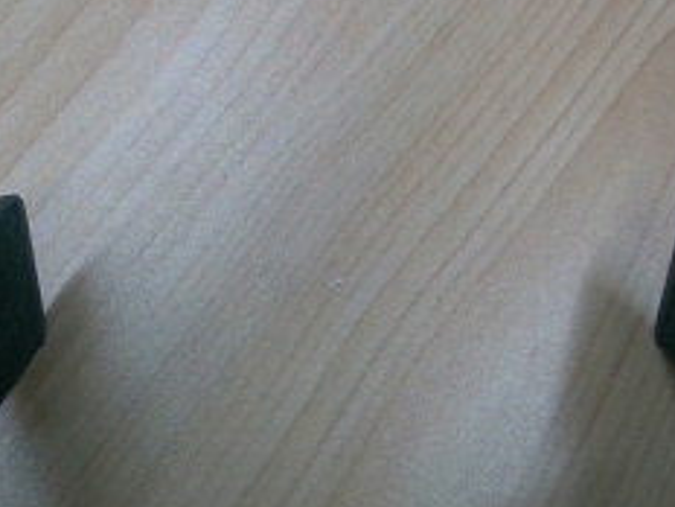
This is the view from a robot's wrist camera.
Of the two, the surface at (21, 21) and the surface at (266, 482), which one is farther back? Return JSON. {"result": "surface at (21, 21)"}
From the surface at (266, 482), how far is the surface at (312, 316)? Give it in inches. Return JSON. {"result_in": 1.0}
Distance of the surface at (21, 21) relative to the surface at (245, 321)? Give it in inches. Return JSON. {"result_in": 2.8}
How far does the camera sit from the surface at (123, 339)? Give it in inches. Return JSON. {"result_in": 3.7}
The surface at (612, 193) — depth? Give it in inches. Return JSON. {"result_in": 4.2}
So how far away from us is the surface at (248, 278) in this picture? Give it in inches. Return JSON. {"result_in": 3.8}
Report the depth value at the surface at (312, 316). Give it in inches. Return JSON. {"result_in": 3.8}
